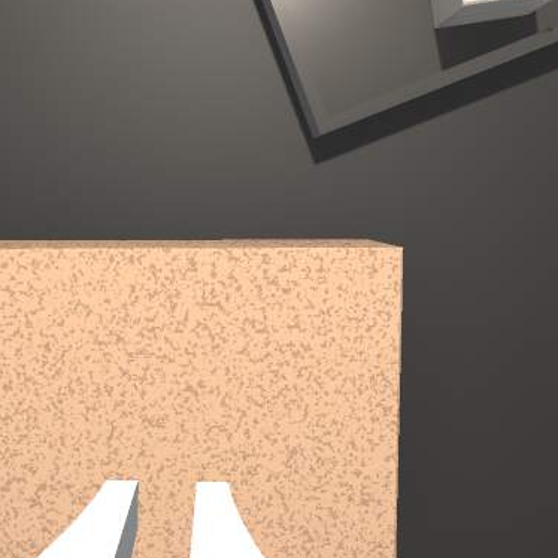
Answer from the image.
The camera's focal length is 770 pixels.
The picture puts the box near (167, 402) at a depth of 22.0 centimeters.
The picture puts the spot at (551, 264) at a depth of 28.1 centimeters.
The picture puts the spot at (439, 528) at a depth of 28.7 centimeters.
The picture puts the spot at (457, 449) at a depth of 28.5 centimeters.
